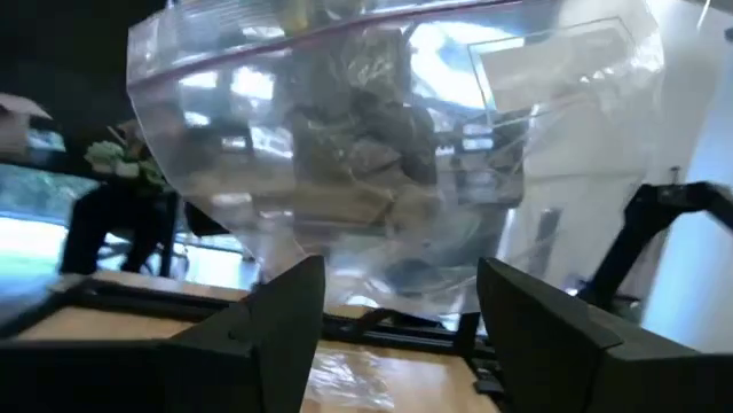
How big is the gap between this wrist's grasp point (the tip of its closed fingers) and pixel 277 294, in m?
0.04

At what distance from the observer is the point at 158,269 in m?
2.11

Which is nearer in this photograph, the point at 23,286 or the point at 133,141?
the point at 133,141

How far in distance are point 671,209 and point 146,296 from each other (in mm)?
1002

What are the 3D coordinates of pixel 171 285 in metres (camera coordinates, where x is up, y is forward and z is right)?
(-0.160, 0.788, -0.424)

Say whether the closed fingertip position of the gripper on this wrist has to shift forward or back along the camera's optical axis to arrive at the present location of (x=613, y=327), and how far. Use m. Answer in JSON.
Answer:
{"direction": "back", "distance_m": 0.046}

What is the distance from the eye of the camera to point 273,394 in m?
0.06

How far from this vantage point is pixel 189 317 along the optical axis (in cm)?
67.8

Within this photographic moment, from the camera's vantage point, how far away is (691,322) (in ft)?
9.02

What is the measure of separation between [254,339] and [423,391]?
0.61m

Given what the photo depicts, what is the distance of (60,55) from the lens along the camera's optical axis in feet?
6.74

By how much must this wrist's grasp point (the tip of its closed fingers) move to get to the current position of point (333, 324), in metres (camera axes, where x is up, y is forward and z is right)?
(-0.206, 0.625, -0.081)

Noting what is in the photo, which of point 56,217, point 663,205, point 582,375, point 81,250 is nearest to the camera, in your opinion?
point 582,375

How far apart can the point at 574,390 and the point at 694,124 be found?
368.9 centimetres

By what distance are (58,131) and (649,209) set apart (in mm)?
2672

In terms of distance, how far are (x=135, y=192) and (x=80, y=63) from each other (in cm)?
85.6

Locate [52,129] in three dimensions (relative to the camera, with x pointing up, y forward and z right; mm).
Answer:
(449, 2034, -1761)

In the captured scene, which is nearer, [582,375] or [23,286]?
[582,375]

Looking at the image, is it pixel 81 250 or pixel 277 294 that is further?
pixel 81 250

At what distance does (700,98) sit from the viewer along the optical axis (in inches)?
108.17

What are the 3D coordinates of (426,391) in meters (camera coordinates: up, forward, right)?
(-0.294, 0.598, 0.092)

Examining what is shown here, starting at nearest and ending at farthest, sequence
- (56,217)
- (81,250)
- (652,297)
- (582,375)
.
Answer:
(582,375)
(81,250)
(652,297)
(56,217)

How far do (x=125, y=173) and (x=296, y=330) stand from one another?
2132 mm

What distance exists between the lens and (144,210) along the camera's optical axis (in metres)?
2.01

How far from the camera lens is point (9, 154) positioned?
1.85m

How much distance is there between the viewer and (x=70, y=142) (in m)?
1.94

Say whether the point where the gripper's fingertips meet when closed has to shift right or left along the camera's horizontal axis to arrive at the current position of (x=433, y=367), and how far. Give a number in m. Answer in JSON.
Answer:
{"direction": "right", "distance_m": 0.107}
